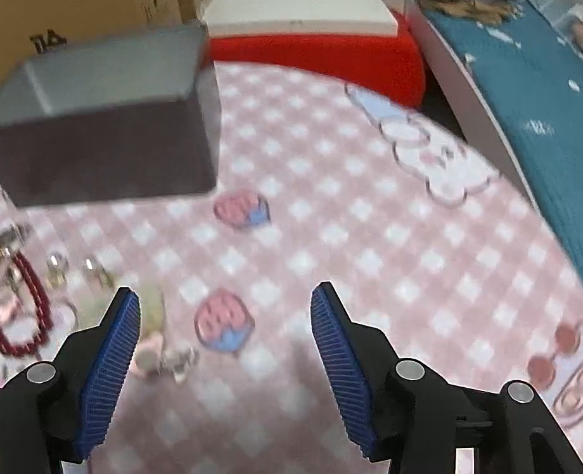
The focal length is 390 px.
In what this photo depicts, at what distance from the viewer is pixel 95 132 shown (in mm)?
178

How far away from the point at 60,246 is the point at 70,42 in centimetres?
76.4

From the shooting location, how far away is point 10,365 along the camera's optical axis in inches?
6.03

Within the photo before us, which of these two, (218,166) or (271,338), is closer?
(271,338)

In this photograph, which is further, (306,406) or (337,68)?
(337,68)

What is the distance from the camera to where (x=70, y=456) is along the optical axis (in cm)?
5.9

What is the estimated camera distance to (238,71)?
30.8cm

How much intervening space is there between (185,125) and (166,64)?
9.6 cm

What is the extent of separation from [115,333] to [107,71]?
223 mm

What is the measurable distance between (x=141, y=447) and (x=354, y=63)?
1.239 m

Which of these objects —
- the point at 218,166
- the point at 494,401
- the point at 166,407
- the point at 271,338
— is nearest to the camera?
the point at 494,401

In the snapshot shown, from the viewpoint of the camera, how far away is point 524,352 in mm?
162

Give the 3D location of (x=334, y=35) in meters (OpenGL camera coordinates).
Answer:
(0.157, 0.623, -1.114)

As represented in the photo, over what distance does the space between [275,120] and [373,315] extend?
0.154 m

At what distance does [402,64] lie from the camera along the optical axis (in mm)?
1160

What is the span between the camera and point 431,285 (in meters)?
0.187

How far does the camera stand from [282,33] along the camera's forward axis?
1.119 metres

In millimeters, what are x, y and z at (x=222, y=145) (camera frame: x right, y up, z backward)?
(-45, 60, -250)

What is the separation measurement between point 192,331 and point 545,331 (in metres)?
0.178

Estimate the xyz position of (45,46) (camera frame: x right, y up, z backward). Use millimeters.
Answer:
(-561, 445, -703)

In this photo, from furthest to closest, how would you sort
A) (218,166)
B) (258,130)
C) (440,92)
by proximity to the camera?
(440,92) > (258,130) > (218,166)

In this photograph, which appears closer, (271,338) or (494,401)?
(494,401)

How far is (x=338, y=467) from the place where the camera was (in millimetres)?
137
